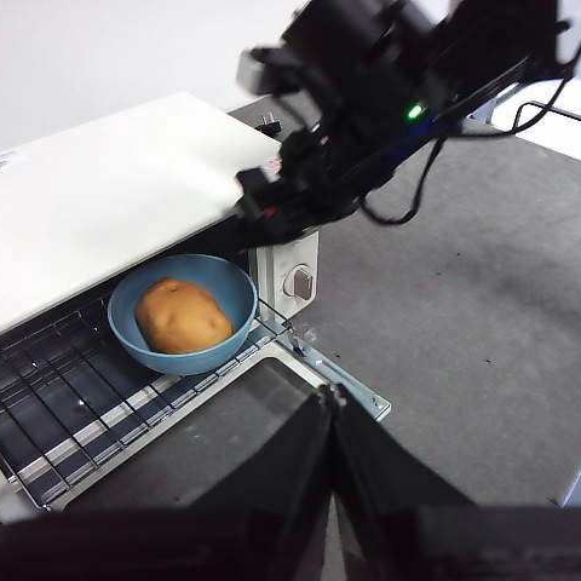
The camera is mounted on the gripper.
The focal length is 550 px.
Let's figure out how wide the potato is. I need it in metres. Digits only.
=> 0.065
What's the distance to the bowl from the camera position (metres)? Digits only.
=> 0.506
